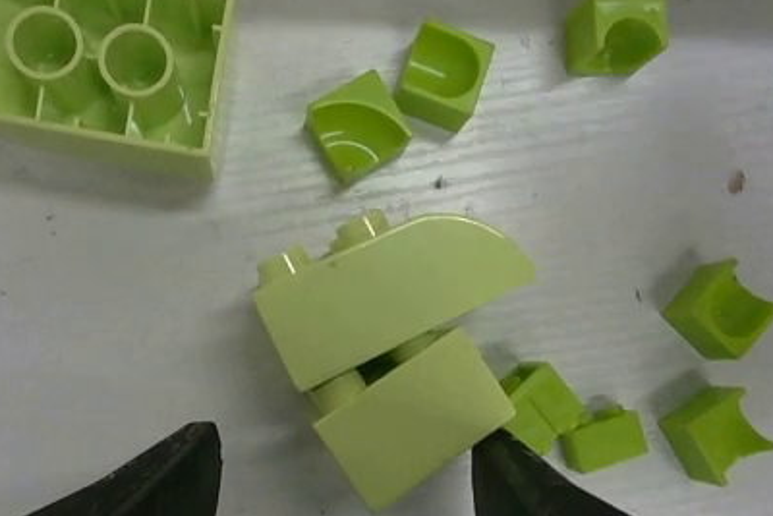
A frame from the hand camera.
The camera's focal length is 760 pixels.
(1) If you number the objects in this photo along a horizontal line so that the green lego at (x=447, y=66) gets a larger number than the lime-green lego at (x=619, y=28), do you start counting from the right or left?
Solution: right
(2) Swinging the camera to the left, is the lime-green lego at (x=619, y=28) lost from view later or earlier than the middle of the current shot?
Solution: earlier
